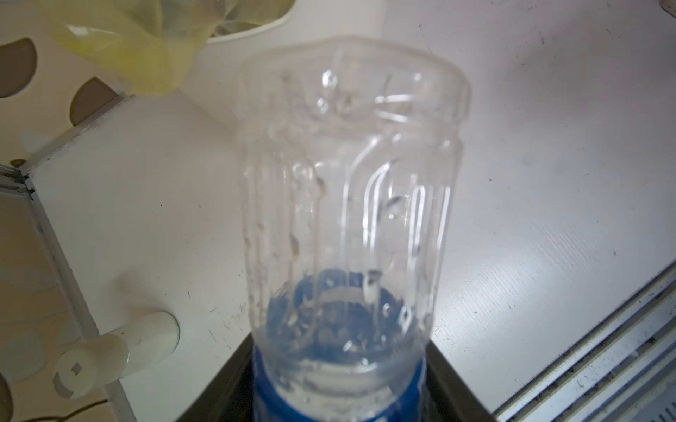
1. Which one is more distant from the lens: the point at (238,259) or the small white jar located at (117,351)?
My answer is the point at (238,259).
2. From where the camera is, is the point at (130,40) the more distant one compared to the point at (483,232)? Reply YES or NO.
NO.
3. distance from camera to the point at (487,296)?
It's about 326 millimeters away.
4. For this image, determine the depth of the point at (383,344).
Looks like 105 millimeters.
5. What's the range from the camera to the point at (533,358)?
I'd say 311 millimeters.
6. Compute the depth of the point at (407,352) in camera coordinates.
84 millimeters.
